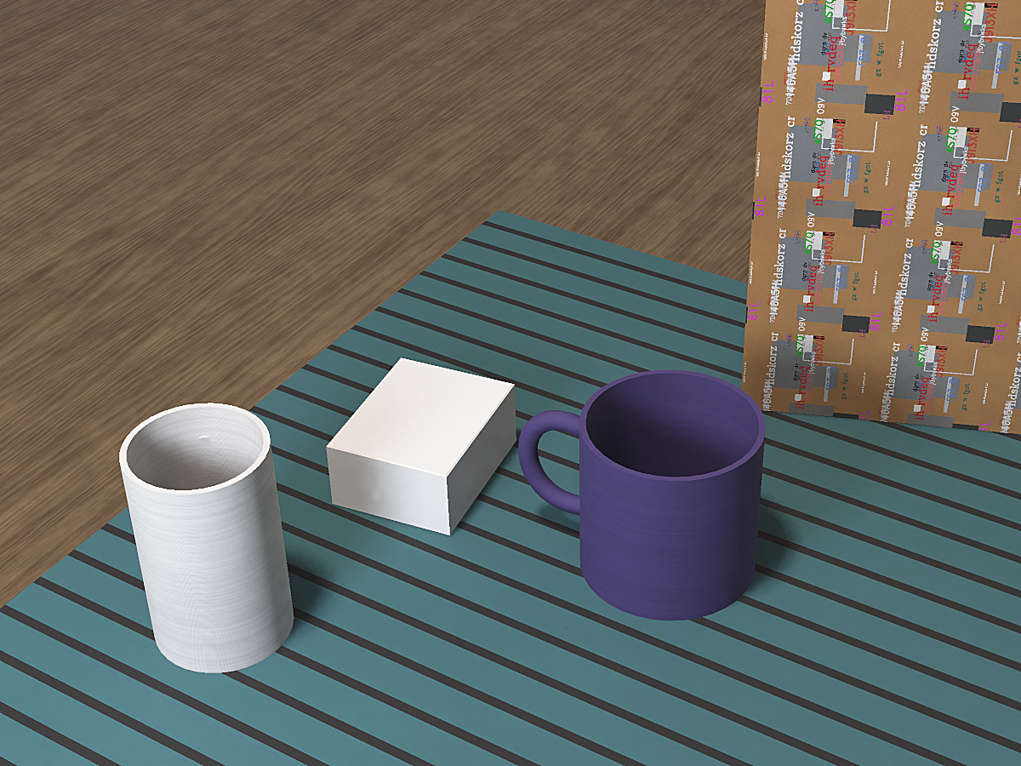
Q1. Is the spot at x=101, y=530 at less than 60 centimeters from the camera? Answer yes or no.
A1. No.

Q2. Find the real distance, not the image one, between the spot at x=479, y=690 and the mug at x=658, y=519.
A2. Looks like 11.5 centimeters.

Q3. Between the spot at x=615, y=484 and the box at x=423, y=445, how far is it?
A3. Straight line: 12.9 centimeters.

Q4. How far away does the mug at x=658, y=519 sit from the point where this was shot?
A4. The camera is 79.7 centimeters from the mug at x=658, y=519.

